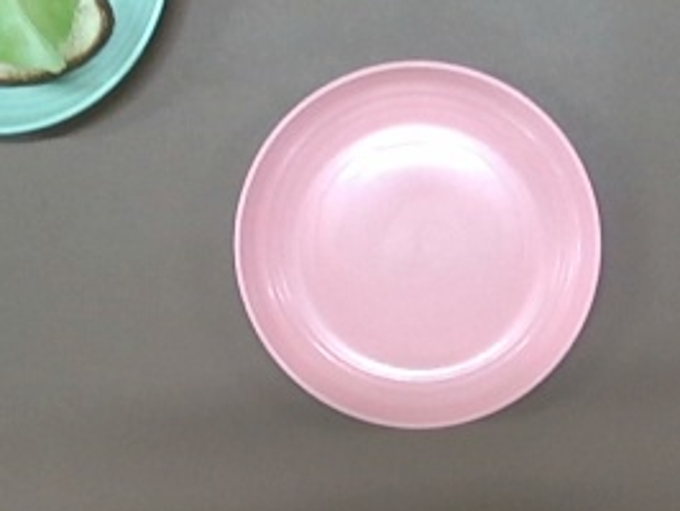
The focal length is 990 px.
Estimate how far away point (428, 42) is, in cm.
54.0
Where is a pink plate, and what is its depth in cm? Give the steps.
Pixel: (417, 246)
Edge pixels: (288, 115), (546, 373)
Span in pixels = √((546 - 288)² + (373 - 115)²) = 365 px
Actual span ≈ 19.8 cm
Depth = focal length × actual span / span in pixels = 990 × 19.8 / 365 = 53.7 cm
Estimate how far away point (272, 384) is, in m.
0.573
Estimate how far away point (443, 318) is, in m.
0.558
